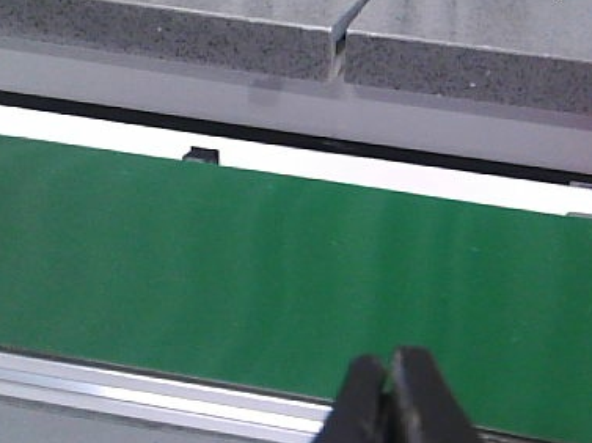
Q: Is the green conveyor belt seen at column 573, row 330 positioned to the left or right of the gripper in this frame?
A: Right, that's it.
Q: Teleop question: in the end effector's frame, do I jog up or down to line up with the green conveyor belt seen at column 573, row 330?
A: Go down.
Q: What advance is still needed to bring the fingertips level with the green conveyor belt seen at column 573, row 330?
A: Looks like 16.4 centimeters.
